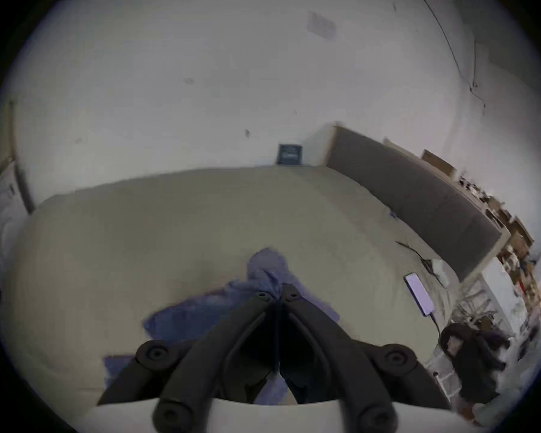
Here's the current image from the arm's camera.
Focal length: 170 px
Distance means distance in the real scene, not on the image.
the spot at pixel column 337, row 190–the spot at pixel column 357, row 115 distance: 520 millimeters
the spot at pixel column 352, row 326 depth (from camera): 314 millimeters
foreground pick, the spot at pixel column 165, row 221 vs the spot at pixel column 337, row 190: the spot at pixel column 165, row 221
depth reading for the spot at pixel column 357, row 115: 824 millimeters
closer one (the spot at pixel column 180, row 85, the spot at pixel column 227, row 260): the spot at pixel column 227, row 260
